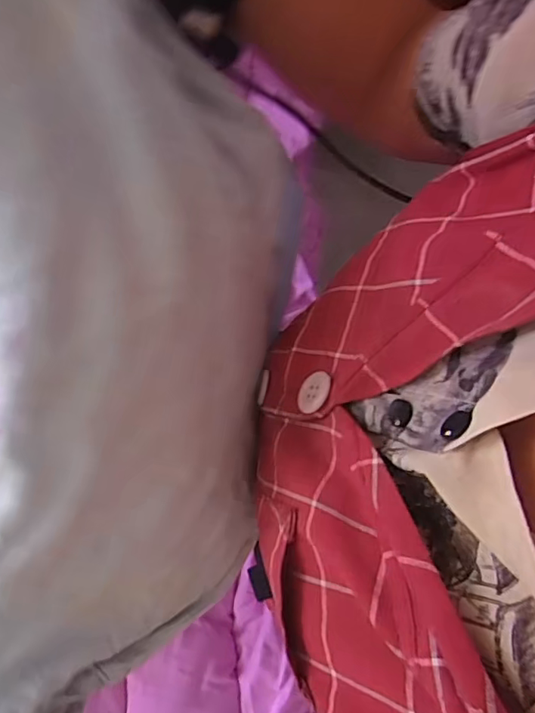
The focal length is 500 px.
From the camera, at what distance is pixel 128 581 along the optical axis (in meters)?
0.281

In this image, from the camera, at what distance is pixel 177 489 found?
0.274 m

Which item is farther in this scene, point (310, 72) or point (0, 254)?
point (310, 72)

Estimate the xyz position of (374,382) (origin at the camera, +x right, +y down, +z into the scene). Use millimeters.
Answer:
(43, 11, 242)

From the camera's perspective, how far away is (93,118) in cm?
22.6

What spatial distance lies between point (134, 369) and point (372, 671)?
0.533ft

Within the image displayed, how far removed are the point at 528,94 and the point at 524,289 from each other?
0.119 metres

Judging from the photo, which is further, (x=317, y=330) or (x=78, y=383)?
(x=317, y=330)

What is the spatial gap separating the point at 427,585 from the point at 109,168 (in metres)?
0.219

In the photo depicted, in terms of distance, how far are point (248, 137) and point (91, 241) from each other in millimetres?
164

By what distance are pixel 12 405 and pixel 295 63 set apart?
31.0cm

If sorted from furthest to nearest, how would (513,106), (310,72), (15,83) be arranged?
1. (310,72)
2. (513,106)
3. (15,83)

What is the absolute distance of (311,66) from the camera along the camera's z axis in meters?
0.363

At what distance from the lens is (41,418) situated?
20.9cm

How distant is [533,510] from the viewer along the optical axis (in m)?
0.180

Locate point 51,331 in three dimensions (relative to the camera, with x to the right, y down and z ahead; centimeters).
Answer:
(-10.0, -1.2, 20.7)

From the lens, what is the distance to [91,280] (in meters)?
0.218

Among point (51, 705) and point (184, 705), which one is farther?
point (184, 705)

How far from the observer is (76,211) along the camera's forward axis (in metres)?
0.217

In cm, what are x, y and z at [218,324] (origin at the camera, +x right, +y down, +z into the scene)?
(-3.2, -1.9, 27.3)

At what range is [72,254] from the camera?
213 mm

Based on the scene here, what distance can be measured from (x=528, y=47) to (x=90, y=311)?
0.237 metres

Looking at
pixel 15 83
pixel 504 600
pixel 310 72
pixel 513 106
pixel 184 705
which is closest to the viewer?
pixel 504 600
